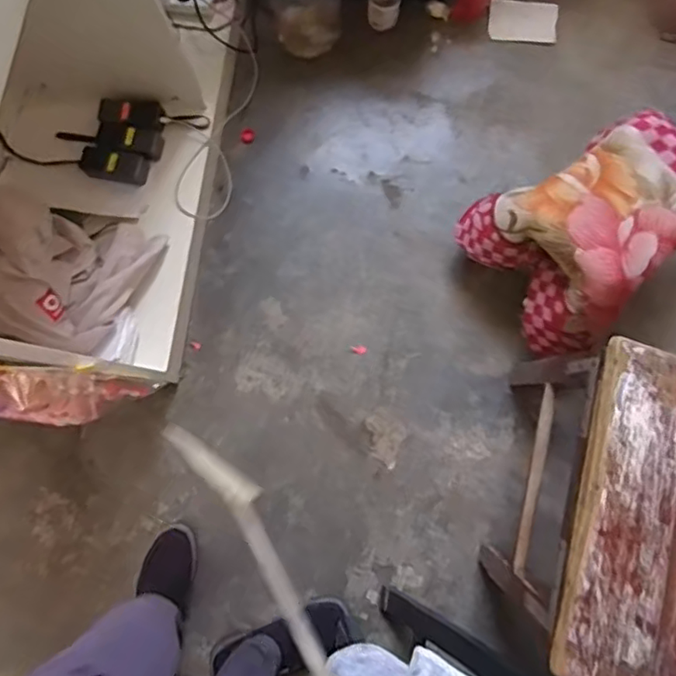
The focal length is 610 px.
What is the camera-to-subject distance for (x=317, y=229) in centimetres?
136.6

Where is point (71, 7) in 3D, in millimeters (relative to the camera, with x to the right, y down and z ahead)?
(-576, -714, 1227)

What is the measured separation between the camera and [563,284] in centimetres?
113.6

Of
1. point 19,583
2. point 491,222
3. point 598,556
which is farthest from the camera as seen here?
point 19,583

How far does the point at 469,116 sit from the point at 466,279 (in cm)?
41.3

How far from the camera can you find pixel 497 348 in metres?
1.297

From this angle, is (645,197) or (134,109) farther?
(134,109)

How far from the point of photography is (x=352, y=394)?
1314 millimetres

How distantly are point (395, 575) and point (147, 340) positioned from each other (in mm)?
684

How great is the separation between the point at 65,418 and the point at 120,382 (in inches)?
6.06

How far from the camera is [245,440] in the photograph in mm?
1312

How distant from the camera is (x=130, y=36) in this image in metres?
1.304

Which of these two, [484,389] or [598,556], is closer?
[598,556]

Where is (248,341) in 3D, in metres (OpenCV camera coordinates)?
(-0.196, 0.004, 1.335)

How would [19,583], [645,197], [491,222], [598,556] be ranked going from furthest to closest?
1. [19,583]
2. [491,222]
3. [645,197]
4. [598,556]

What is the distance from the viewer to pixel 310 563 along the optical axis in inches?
50.05

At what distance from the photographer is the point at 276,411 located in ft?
4.337

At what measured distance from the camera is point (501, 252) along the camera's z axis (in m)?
1.152

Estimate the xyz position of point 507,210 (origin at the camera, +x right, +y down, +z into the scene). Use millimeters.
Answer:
(315, -239, 1109)

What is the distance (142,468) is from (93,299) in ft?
1.315

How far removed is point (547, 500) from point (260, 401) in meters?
0.602

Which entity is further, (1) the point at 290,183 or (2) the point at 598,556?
(1) the point at 290,183

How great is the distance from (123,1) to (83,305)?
70.3 cm
